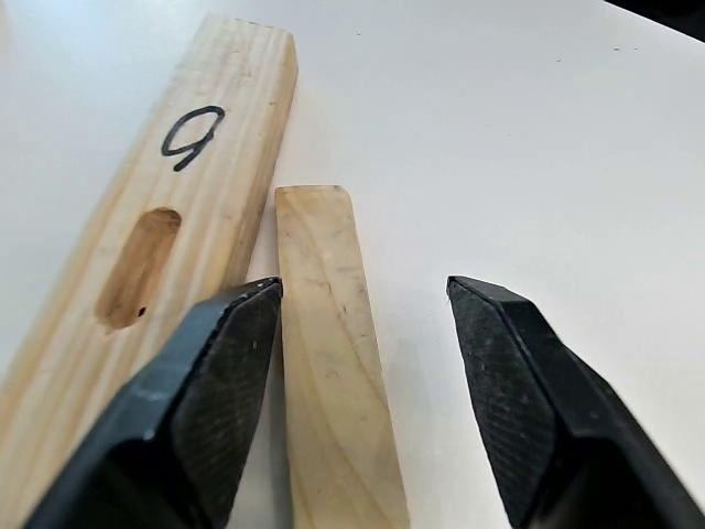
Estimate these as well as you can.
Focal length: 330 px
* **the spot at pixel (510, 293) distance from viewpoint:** 79 millimeters.
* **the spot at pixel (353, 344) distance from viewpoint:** 101 millimeters.
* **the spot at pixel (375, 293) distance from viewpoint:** 121 millimeters.
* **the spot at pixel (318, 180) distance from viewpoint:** 143 millimeters.
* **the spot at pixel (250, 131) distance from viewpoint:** 129 millimeters.
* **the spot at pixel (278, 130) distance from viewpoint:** 144 millimeters.
